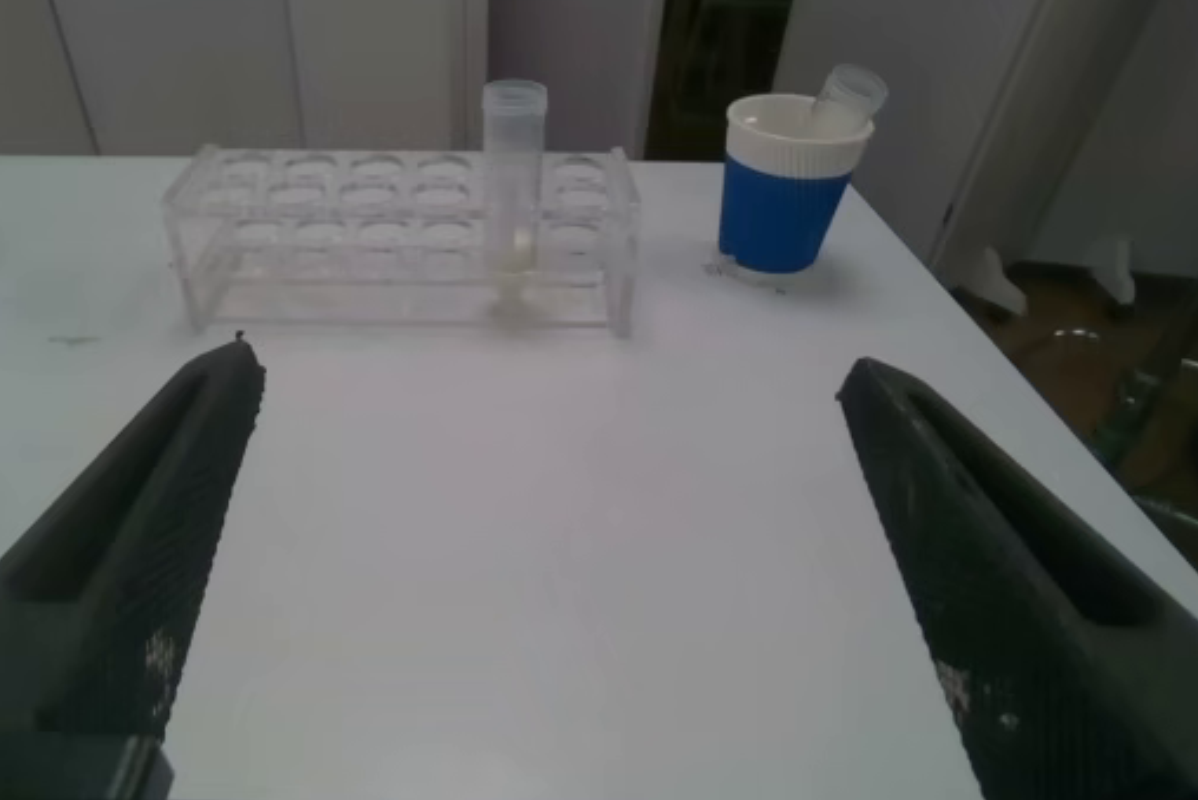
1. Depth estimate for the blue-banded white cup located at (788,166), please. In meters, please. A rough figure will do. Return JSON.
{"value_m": 0.41}
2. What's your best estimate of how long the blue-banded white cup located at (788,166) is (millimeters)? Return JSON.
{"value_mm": 104}
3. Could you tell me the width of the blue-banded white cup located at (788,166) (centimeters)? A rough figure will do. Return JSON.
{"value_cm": 7}
